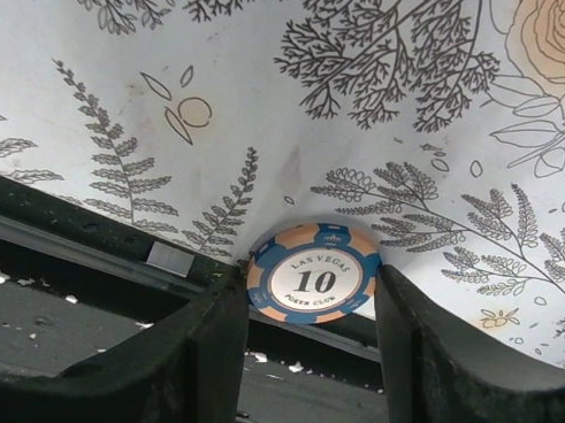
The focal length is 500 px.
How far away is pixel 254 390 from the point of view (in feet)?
0.611

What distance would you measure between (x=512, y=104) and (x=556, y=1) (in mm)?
24

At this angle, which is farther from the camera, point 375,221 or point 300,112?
point 375,221

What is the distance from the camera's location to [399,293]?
11.2 cm

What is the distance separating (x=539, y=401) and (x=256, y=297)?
4.15 inches

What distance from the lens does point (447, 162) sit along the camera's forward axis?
0.407 feet

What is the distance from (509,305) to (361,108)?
98 millimetres

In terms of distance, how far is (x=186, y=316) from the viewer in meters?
0.102

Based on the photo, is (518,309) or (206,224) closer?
(206,224)

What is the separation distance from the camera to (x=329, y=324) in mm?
172

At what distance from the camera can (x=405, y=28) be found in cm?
10.1

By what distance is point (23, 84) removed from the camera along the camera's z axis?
0.103 meters

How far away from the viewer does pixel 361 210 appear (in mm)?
133

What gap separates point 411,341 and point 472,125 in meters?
0.058

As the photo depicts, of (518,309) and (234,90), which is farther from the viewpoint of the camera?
(518,309)

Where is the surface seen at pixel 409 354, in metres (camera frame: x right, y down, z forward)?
(0.023, 0.026, 0.088)

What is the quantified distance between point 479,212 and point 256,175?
2.51 inches

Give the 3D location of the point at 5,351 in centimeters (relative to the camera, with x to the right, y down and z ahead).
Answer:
(-8.6, 4.3, 15.9)

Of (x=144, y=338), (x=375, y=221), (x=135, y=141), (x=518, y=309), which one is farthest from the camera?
(x=518, y=309)

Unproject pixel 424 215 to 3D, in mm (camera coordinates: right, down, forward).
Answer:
(39, 1, 136)

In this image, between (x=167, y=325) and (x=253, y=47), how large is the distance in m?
0.058

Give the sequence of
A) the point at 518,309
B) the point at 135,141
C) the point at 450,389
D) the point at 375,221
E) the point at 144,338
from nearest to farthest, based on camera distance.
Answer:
the point at 450,389
the point at 144,338
the point at 135,141
the point at 375,221
the point at 518,309

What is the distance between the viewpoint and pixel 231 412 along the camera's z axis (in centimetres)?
11.5
